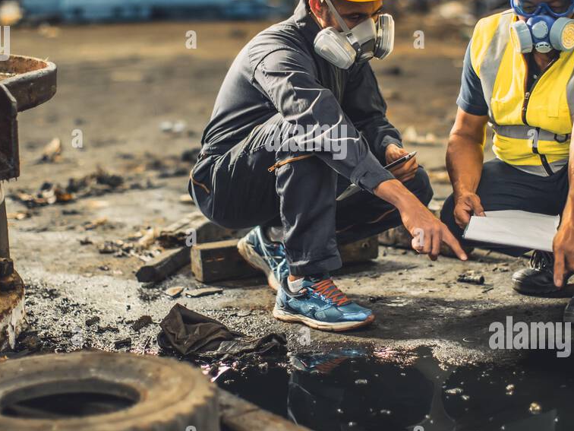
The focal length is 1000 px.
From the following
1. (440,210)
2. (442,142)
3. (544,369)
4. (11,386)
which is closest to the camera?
(11,386)

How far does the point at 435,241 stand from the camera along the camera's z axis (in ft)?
9.99

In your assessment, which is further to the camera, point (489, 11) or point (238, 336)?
point (489, 11)

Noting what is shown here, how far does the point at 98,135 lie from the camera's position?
294 inches

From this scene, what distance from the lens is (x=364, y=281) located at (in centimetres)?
398

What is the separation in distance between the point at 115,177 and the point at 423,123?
2673mm

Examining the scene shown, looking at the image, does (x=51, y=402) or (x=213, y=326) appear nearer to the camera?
(x=51, y=402)

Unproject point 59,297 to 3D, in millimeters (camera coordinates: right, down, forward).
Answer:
(-867, 312, 3861)

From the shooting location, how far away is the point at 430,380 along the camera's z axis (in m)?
3.01

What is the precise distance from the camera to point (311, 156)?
329 centimetres

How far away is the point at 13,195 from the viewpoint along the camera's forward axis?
5.50 metres

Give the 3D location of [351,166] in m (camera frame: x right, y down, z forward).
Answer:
(0.21, -0.15, 3.19)

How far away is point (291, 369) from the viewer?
10.3ft

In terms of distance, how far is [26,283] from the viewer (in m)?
4.01

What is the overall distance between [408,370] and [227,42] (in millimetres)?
11291

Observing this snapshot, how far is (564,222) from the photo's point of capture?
124 inches

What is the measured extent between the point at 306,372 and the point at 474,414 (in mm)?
571

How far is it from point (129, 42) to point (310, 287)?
36.9 ft

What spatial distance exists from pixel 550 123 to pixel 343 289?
1.02 meters

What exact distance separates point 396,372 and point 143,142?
440cm

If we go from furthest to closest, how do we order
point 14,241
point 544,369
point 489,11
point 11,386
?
point 489,11 > point 14,241 > point 544,369 > point 11,386

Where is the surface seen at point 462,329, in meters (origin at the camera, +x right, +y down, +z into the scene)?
(0.60, 0.39, 3.42)

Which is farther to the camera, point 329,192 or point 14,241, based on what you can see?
point 14,241
